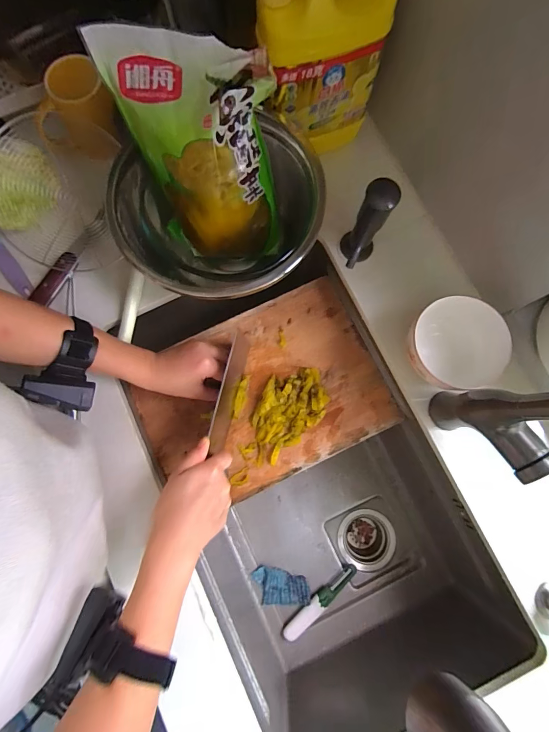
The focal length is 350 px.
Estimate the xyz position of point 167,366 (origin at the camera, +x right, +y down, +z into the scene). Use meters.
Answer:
(-0.131, 0.000, 0.428)

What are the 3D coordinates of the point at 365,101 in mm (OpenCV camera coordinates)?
(117, -340, 445)

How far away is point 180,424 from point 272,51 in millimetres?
457

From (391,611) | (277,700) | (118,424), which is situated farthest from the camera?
(391,611)

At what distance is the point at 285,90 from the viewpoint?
0.406 metres

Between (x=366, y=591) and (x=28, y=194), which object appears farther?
(x=366, y=591)

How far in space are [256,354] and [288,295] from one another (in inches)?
4.13

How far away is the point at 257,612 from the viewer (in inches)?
23.59

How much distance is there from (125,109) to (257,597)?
2.369 feet

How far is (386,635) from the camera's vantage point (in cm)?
56.4

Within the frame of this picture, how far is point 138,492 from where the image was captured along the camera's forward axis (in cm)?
45.1

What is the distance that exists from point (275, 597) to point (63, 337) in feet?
1.767

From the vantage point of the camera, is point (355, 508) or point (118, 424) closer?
point (118, 424)

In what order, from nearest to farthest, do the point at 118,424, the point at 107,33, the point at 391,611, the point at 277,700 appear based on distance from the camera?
the point at 107,33, the point at 118,424, the point at 277,700, the point at 391,611

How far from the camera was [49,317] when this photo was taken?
374 mm

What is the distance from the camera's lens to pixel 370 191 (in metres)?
0.386

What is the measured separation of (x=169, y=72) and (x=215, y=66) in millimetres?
44

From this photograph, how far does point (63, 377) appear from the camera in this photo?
1.267ft

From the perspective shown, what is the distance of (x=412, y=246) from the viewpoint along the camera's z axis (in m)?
0.491

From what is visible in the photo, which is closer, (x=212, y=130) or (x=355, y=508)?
(x=212, y=130)

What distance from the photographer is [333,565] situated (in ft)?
2.033

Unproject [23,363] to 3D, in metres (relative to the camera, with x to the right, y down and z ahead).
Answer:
(-0.268, -0.003, 0.371)

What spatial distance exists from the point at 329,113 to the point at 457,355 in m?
0.350
